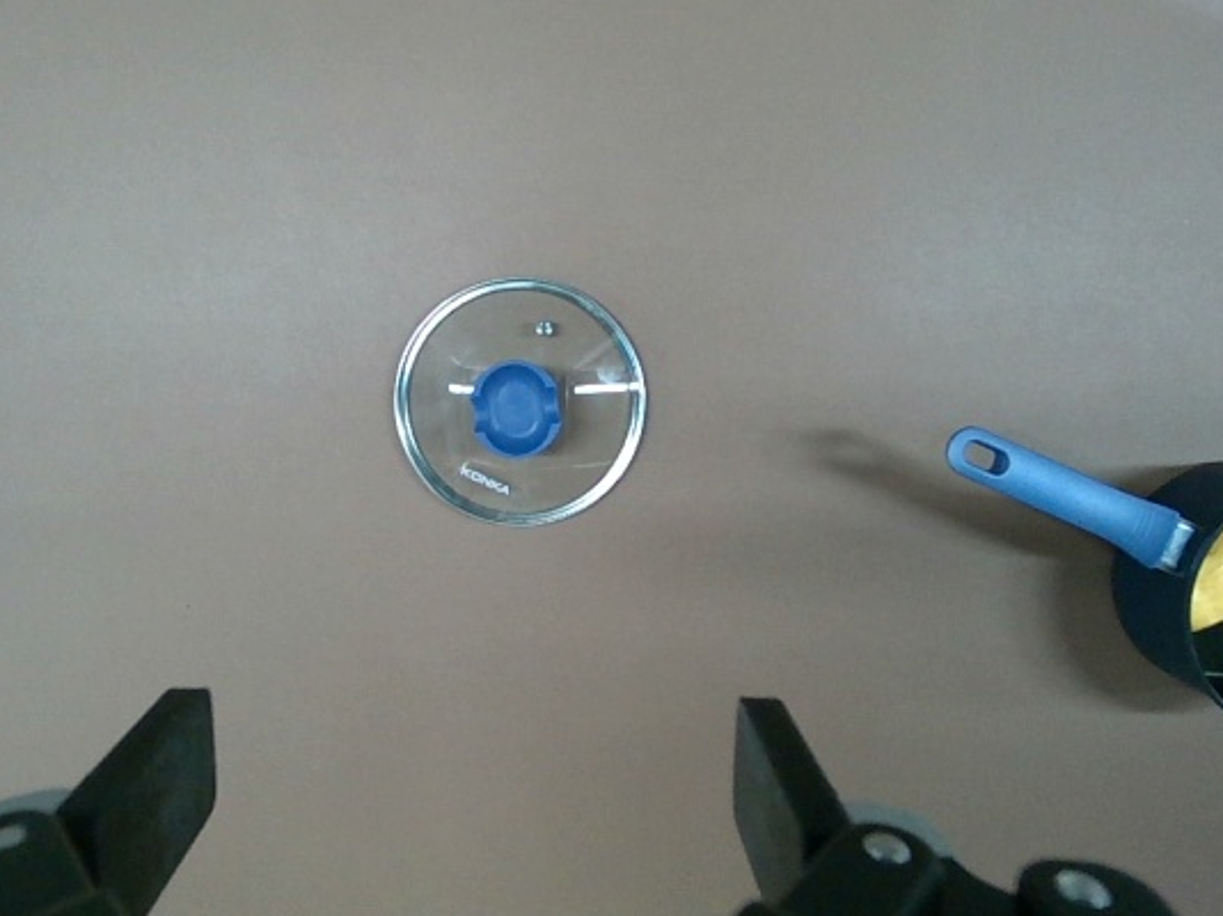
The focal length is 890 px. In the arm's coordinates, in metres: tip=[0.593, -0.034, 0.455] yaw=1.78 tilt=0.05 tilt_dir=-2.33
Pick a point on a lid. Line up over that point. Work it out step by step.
Lid: at (521, 404)
Spot straight below the gripper: (538, 472)
Error right in the picture: about -0.009 m
Error up in the picture: about 0.051 m
Picture right, in the arm's axes = (cos(yaw), sin(yaw)) = (cos(1.78), sin(1.78)) = (-0.208, 0.978)
Picture up, in the arm's axes = (-sin(yaw), cos(yaw)) = (-0.978, -0.208)
Move = error right * picture right + error up * picture up = -0.009 * (-0.208, 0.978) + 0.051 * (-0.978, -0.208) = (-0.048, -0.019) m
New position = tip + move = (0.593, -0.034) + (-0.048, -0.019) = (0.545, -0.053) m
Distance to move = sqrt((-0.048)^2 + (-0.019)^2) = 0.052 m
Lined up before moving (within 0.02 m)? 0.052 >= 0.02, so no
